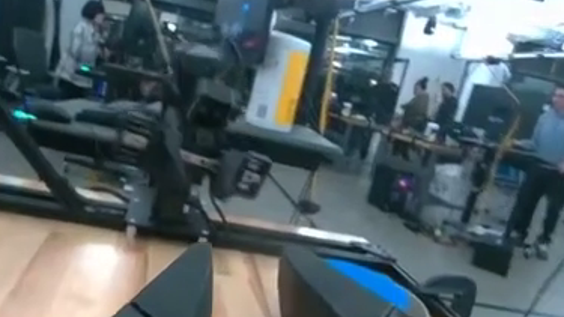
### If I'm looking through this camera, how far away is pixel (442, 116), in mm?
Around 5499 mm.

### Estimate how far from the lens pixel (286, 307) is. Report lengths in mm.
About 99 mm.

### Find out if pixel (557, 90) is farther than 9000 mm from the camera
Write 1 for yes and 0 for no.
0

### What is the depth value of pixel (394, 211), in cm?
Somewhere near 537.7 cm.

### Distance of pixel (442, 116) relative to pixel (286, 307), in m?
Looks like 5.670 m.

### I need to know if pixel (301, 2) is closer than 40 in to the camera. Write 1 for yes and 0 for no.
0

